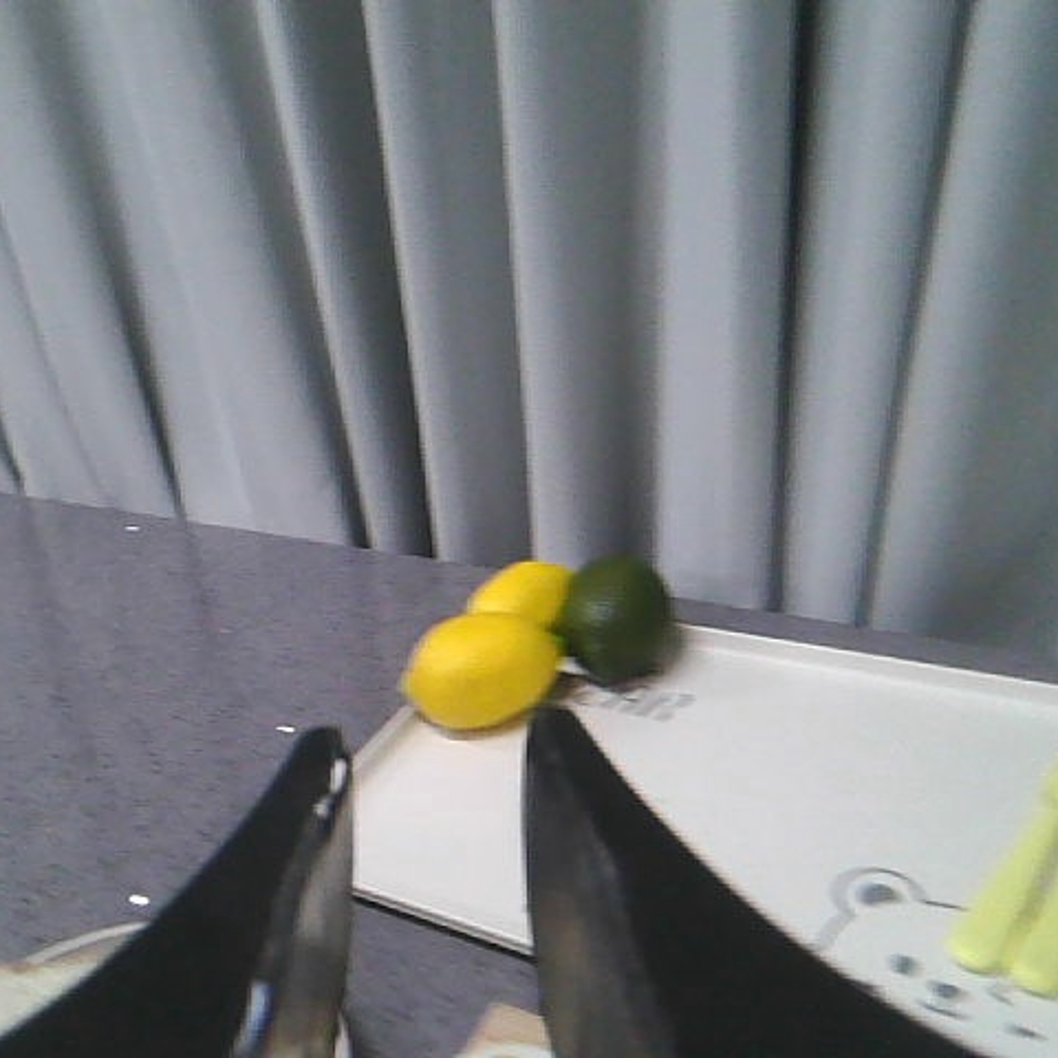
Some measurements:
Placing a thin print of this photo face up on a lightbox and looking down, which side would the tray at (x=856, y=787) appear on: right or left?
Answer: right
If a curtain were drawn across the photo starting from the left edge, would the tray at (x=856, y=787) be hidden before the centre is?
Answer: no
